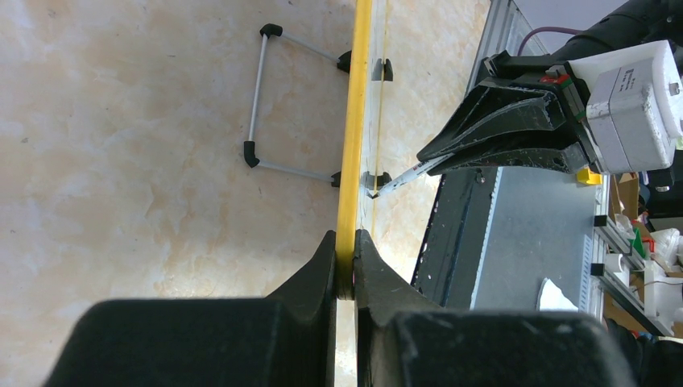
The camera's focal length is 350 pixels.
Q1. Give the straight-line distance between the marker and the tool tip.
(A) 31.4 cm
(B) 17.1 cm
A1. B

